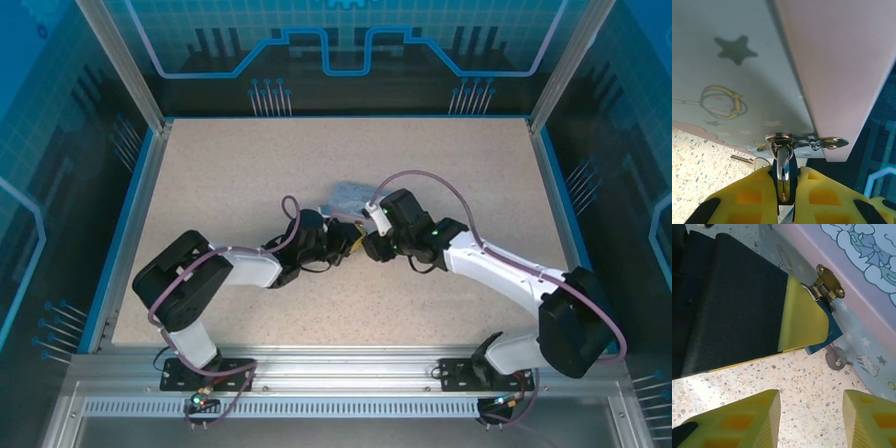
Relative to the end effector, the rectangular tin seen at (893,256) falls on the right.
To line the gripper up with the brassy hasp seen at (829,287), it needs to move 0.4 inches right.
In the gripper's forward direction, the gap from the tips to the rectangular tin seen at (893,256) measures 1.6 inches.
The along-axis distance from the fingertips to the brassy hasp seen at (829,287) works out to 1.8 inches.
